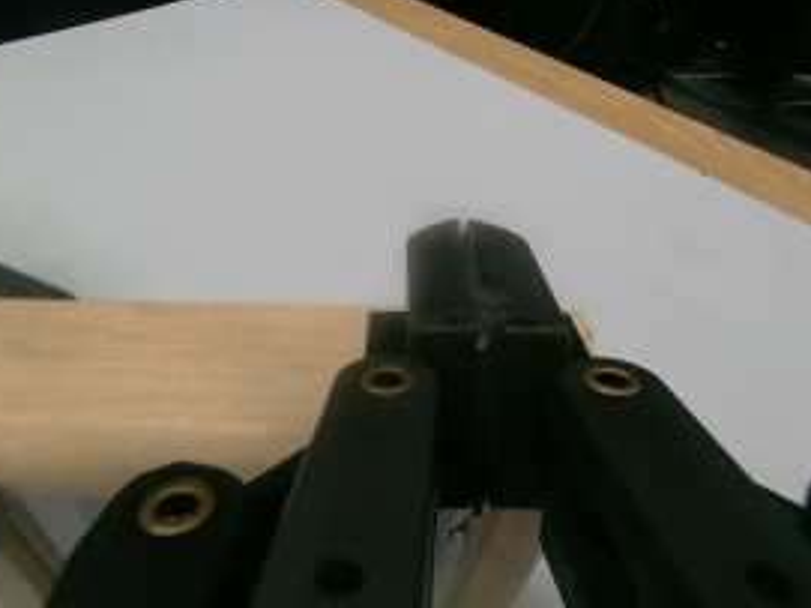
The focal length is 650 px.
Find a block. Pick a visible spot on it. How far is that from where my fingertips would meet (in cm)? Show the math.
Where the fingertips would meet: pixel (448, 286), depth ≈ 11.2 cm
Block: pixel (109, 369), depth ≈ 10.3 cm
Ahead = object depth - fingertip depth = 10.3 - 11.2 = -0.9 cm
Right of the fingertips ≈ -5.5 cm
Down from the fingertips ≈ 1.3 cm
Straight-line distance = √(ahead² + right² + down²) = √((-0.9)² + (-5.5)² + 1.3²) = 5.7 cm
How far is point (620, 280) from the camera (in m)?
0.306
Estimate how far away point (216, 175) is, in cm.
34.9
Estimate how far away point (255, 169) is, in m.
0.356
